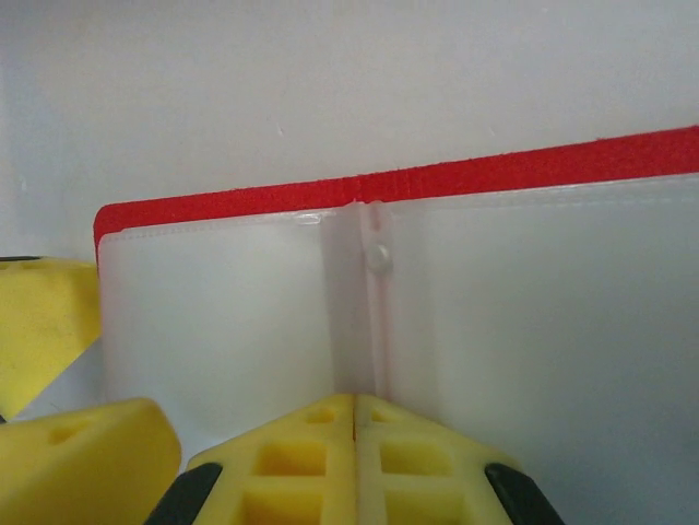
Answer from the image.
Operator: checking depth order, the spot at pixel (123, 470) or the spot at pixel (228, 111) nearer the camera?
Robot: The closer one is the spot at pixel (123, 470).
Operator: How long would a straight line from the spot at pixel (557, 208) to the spot at pixel (105, 79) be, in centimetres?
Robot: Around 15.1 centimeters.
Operator: The spot at pixel (123, 470) to the spot at pixel (632, 161), how far, in centimetres?
Robot: approx 8.8 centimeters
